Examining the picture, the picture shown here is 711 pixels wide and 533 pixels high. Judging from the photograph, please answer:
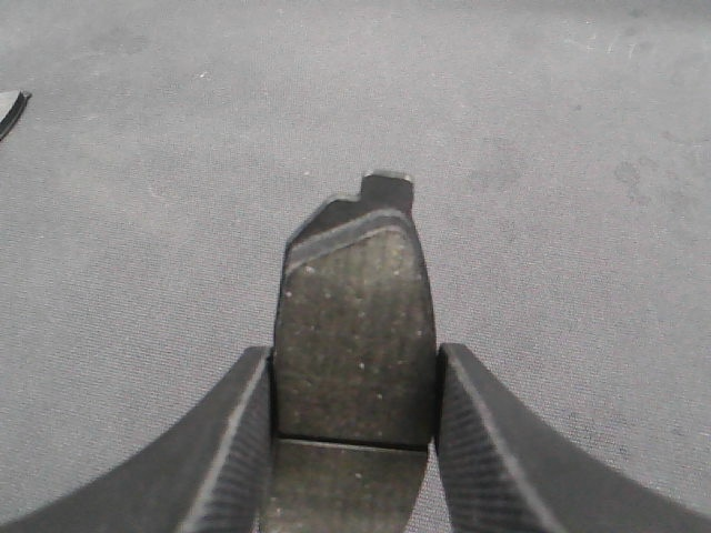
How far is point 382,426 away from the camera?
0.115m

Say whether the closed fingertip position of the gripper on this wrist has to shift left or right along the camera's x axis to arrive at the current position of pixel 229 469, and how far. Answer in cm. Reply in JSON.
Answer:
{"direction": "left", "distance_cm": 1.9}

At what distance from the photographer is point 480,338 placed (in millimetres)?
405

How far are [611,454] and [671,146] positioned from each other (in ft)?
0.907

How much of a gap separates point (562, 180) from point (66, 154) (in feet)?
1.519

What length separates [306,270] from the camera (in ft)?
0.376

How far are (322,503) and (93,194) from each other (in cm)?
46.6

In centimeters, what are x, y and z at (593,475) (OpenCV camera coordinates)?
(3.0, 2.9, 7.1)

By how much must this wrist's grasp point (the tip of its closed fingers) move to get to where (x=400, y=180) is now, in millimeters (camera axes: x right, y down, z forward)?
(11, -47, 14)

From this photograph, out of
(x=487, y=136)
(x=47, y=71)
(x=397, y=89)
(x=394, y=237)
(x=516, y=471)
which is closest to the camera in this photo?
(x=516, y=471)

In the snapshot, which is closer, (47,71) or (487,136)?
(487,136)

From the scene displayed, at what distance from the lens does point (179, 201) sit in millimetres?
494

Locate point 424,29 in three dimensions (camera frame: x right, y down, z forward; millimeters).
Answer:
(72, -234, 588)

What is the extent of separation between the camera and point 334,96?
0.547 meters

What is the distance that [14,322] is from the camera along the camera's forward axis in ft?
1.463

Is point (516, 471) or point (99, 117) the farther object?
point (99, 117)

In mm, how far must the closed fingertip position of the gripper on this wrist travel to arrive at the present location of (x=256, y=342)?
311

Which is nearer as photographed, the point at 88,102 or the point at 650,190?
the point at 650,190

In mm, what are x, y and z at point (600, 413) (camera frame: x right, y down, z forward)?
(163, 111, 371)

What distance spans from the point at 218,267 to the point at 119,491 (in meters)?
0.398

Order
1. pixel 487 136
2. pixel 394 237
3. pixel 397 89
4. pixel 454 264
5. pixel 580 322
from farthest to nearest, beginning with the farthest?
pixel 397 89 > pixel 487 136 > pixel 454 264 > pixel 580 322 > pixel 394 237

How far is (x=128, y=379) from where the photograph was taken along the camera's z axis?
0.413 m

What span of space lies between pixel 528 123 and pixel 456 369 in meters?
0.448

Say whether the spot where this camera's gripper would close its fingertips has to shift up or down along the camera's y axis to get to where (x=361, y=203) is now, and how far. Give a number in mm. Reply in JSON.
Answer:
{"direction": "up", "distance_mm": 40}

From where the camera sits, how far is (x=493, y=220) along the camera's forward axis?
1.494 ft

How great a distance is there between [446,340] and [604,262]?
5.50 inches

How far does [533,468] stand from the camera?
0.239 feet
